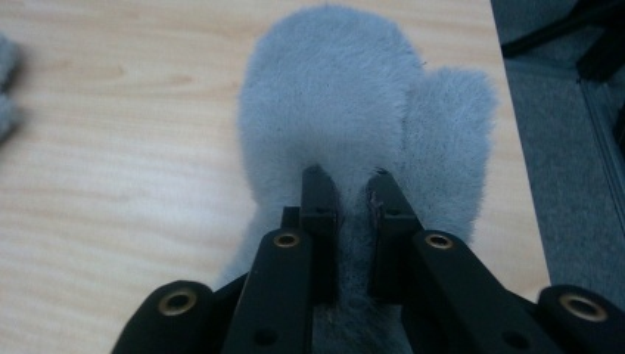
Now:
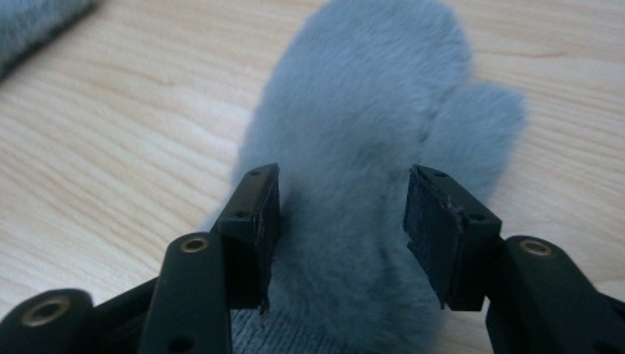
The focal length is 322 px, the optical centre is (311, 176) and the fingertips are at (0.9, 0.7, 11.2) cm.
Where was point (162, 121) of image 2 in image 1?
[125, 239]
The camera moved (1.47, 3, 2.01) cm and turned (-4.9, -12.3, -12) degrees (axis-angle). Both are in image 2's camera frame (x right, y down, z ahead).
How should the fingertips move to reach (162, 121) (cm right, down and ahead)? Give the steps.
In image 1: (125, 239)
Lens distortion: small
Corrected for the turn = (125, 239) rotated by (4.9, 12.3, 12) degrees = (204, 177)
Parallax in y = 177 − 121 = 56 px
Pixels from centre = 177 − 176 = 1 px
Depth = (focal length × move down − pixels from centre × move ahead) / parallax = (322 × 3 − 1 × 2.01) / 56 = (966 − 2.01) / 56 = 963.99 / 56 = 17.2 cm
Right of the camera = (x − centre x) × depth / focal length = (162 − 311) × 17.2 / 322 = -8.0 cm
Down from the camera = (y − centre y) × depth / focal length = (121 − 176) × 17.2 / 322 = -2.9 cm
From the fingertips = (right, down, depth) − fingertips = (-8.0, -2.9, 17.2) − (0.9, 0.7, 11.2) = (-8.9, -3.6, 6.0) cm
Would closing now pinch that exact spot? no
